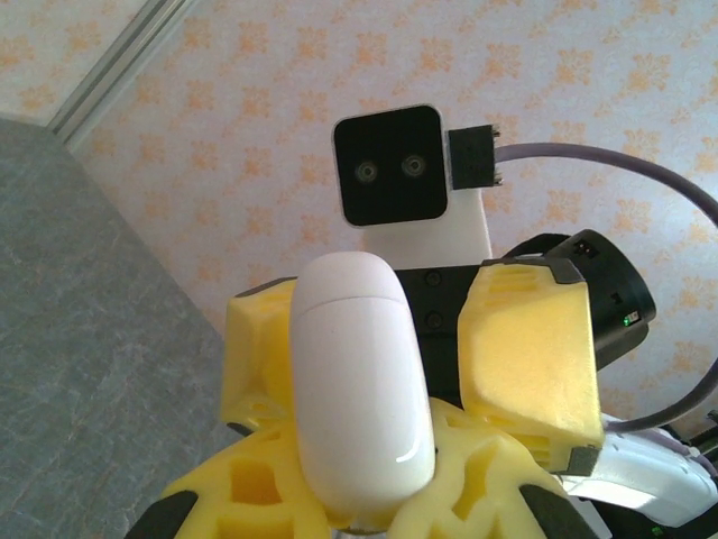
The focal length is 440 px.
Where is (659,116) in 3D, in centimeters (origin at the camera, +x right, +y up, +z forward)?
(41.3, 20.9, 59.1)

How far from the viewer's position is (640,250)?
619 millimetres

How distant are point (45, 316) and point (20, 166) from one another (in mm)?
256

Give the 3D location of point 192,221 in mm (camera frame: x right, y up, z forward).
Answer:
(-272, 82, 743)

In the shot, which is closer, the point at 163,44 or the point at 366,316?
the point at 366,316

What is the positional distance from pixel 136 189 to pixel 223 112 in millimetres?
206

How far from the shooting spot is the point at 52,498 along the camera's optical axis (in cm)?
36.8

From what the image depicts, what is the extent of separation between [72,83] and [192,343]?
0.461 meters

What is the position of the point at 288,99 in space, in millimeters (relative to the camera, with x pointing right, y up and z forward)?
(-100, 265, 681)

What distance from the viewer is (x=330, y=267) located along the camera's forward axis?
0.072 meters

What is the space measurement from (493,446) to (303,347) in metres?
0.034

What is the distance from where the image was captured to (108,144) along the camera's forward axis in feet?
2.462

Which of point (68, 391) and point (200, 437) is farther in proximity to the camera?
point (200, 437)

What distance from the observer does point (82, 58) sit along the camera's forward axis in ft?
2.209

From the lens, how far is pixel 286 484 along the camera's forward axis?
0.063 meters

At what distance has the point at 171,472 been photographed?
472mm

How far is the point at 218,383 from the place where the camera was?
628 millimetres

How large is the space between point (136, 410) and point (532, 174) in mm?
594

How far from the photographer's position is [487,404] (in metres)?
0.076

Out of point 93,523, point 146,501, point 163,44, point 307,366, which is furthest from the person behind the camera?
point 163,44

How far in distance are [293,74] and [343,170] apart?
579 millimetres

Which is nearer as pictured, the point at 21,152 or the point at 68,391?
the point at 68,391

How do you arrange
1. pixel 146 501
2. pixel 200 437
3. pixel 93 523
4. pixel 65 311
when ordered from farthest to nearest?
1. pixel 200 437
2. pixel 65 311
3. pixel 146 501
4. pixel 93 523
